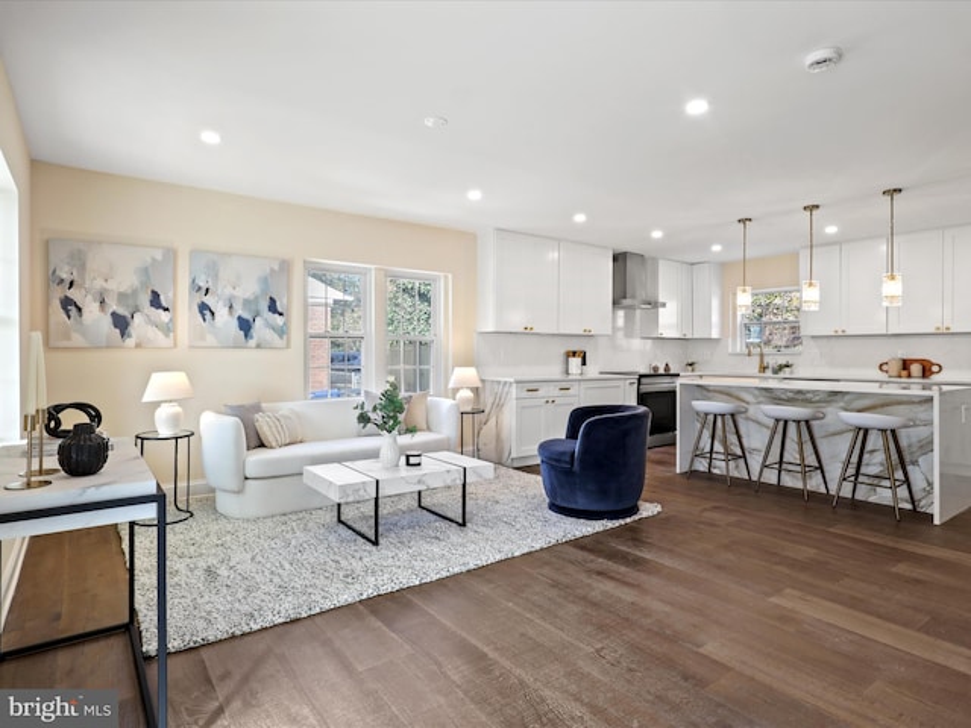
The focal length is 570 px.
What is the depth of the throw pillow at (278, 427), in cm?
444.1
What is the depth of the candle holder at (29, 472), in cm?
175.6
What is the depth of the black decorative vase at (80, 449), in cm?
181.0
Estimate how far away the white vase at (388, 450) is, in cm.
377.7
